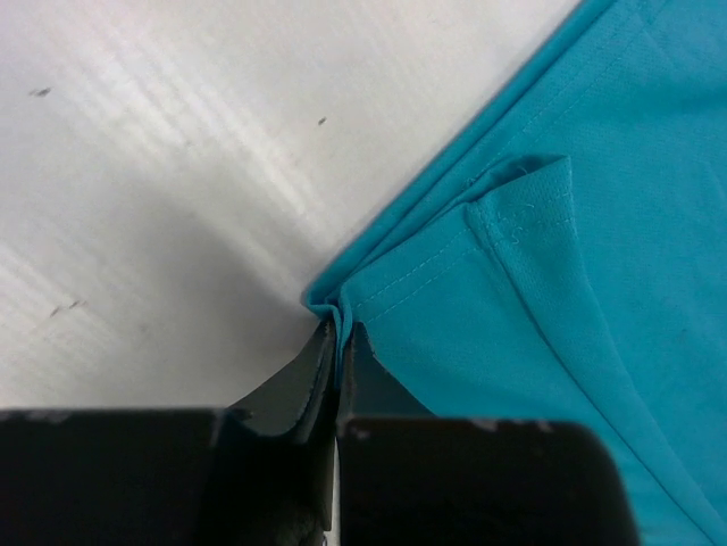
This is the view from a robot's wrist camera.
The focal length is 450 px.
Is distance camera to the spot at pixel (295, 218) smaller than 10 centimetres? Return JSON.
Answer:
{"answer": false}
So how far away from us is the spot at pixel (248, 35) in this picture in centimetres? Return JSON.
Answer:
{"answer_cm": 13.0}
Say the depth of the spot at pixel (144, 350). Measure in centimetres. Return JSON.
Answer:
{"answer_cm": 13.3}
